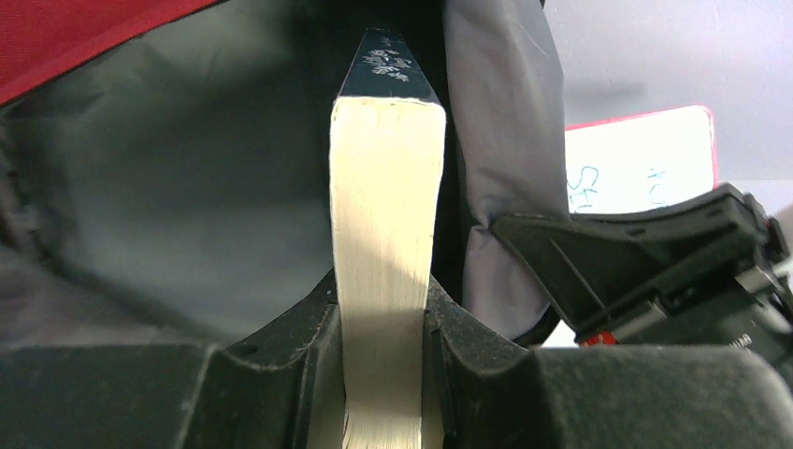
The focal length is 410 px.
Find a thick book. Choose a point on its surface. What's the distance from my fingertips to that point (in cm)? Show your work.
Where the fingertips would meet: at (382, 276), depth ≈ 14.9 cm
Thick book: at (387, 234), depth ≈ 9.1 cm
Ahead = object depth - fingertip depth = 9.1 - 14.9 = -5.8 cm
Right of the fingertips ≈ 0.2 cm
Down from the fingertips ≈ -1.6 cm
Total distance = √(ahead² + right² + down²) = √((-5.8)² + 0.2² + (-1.6)²) = 6.0 cm
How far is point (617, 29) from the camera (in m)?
0.51
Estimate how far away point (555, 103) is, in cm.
22.4
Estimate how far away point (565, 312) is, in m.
0.23
